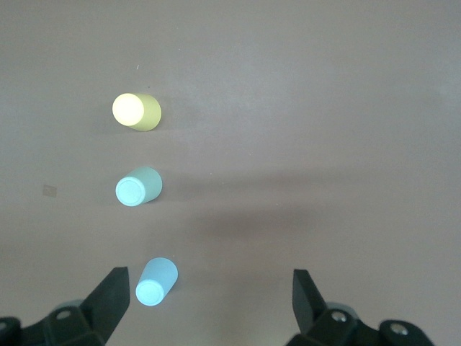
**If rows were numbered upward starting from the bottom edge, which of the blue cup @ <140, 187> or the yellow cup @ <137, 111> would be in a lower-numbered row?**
the blue cup

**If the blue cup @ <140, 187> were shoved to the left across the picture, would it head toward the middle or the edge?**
the edge

